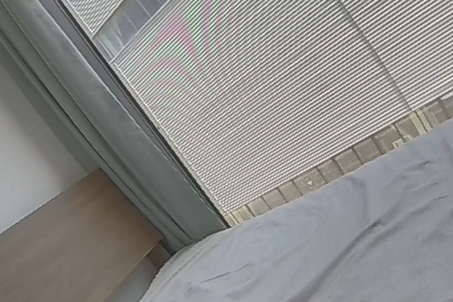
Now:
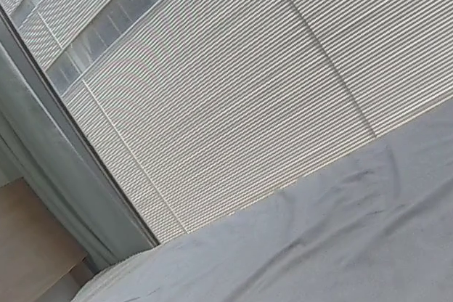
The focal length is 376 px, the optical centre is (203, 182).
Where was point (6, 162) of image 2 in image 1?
[83, 155]
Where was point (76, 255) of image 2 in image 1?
[153, 237]
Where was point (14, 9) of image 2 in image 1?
[81, 10]
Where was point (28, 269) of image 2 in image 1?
[114, 252]
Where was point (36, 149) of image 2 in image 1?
[116, 143]
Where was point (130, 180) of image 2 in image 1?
[201, 167]
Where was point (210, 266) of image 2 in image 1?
[297, 243]
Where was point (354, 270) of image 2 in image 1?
[430, 243]
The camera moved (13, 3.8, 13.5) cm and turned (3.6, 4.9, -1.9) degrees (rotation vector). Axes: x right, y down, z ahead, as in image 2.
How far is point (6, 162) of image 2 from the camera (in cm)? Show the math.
In image 1: (83, 155)
Lens distortion: too large to triangulate
Depth by eye ~ 133.8 cm
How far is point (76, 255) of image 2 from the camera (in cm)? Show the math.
In image 1: (153, 237)
Lens distortion: too large to triangulate
Depth by eye ~ 135.3 cm
